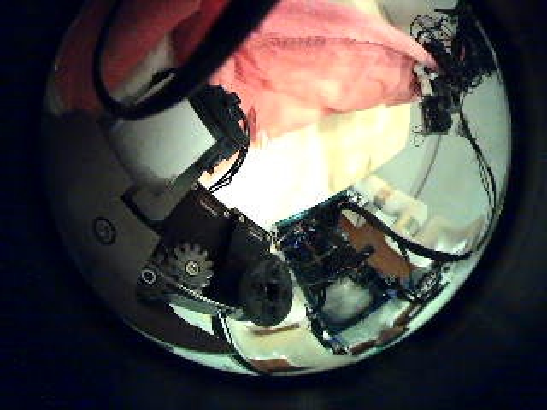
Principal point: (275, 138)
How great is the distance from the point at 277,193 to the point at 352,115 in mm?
273

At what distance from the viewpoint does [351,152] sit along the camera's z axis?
0.34 m

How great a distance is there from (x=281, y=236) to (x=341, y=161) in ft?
1.30

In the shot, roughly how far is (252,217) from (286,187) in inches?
4.91

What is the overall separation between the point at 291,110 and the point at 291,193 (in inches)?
8.36

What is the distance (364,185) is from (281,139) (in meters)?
0.41

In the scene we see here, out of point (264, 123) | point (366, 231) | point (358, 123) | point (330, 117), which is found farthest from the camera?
point (366, 231)

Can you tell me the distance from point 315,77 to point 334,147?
0.18 meters

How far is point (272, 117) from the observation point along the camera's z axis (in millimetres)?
214

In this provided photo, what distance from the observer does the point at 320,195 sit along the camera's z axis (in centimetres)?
35.6

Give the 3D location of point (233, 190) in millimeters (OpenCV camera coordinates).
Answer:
(-90, 112, 258)

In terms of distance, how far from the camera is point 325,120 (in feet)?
0.90

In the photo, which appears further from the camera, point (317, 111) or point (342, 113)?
point (342, 113)

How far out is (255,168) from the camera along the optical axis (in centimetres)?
25.7

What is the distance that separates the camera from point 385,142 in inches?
15.64

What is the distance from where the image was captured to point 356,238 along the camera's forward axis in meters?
1.11

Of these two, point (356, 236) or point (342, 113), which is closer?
point (342, 113)

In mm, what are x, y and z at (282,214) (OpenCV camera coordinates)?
(21, 214, 331)

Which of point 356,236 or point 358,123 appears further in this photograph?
point 356,236

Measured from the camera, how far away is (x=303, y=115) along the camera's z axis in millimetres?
234

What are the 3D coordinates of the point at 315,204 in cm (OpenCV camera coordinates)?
(12.3, 20.3, 36.3)

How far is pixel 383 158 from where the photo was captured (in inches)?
16.85

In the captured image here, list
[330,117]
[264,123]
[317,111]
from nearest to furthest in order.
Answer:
[264,123] < [317,111] < [330,117]
